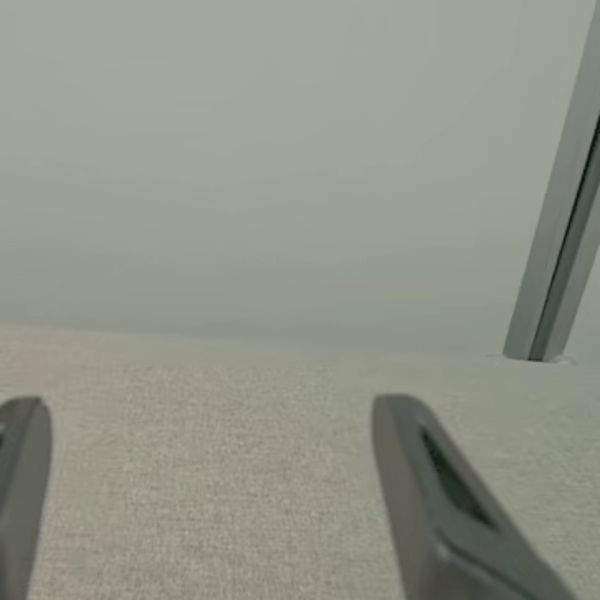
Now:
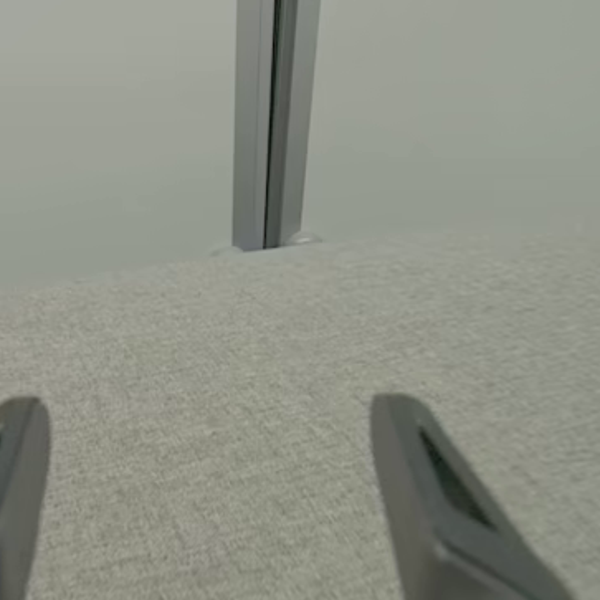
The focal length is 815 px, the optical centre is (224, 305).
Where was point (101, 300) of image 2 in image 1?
[436, 369]
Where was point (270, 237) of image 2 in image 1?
[535, 354]
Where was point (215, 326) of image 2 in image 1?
[511, 401]
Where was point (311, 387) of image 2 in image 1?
[571, 448]
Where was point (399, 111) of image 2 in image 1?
out of view
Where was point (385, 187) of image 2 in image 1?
out of view
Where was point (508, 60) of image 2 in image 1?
out of view
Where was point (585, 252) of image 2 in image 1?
out of view
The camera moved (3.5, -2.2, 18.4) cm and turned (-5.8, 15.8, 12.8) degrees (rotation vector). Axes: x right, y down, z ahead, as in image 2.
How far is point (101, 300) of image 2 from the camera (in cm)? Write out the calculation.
Match in image 1: (436, 369)
Lens distortion: small
Corrected for the turn = (436, 369) rotated by (5.8, -15.8, -12.8) degrees = (208, 263)
Disparity in x = 208 - 101 = 107 px
Pixels from centre = 208 - 224 = -16 px
Depth = (focal length · move right - pixels from centre · move ahead) / disparity = (815 · 3.5 - (-16) · 18.4) / 107 = (2852.5 - (-294.4)) / 107 = 3146.9 / 107 = 29.4 cm
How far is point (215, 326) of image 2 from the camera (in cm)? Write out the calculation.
Match in image 1: (511, 401)
Lens distortion: small
Corrected for the turn = (511, 401) rotated by (5.8, -15.8, -12.8) degrees = (280, 277)
Disparity in x = 280 - 215 = 65 px
Pixels from centre = 280 - 224 = 56 px
Depth = (focal length · move right - pixels from centre · move ahead) / disparity = (815 · 3.5 - 56 · 18.4) / 65 = (2852.5 - 1030.4) / 65 = 1822.1 / 65 = 28.0 cm
